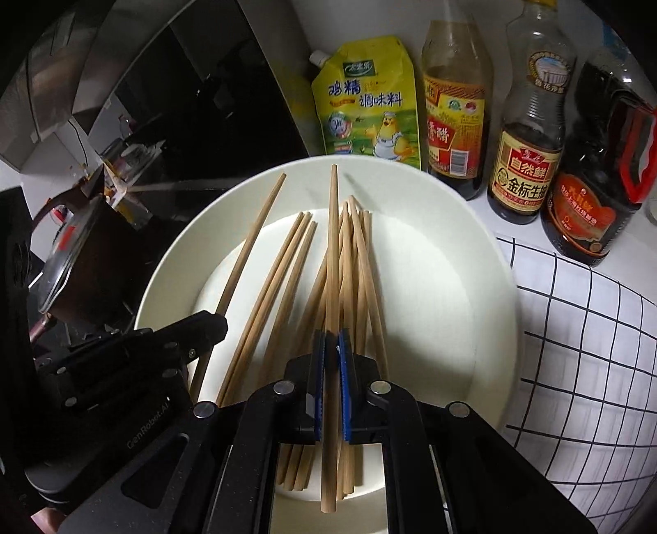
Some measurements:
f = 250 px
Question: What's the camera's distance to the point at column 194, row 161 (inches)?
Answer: Approx. 17.2 in.

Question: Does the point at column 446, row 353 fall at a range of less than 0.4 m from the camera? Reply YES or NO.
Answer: YES.

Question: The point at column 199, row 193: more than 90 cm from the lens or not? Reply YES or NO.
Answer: NO.

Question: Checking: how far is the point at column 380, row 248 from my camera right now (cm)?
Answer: Approx. 21.1 cm.

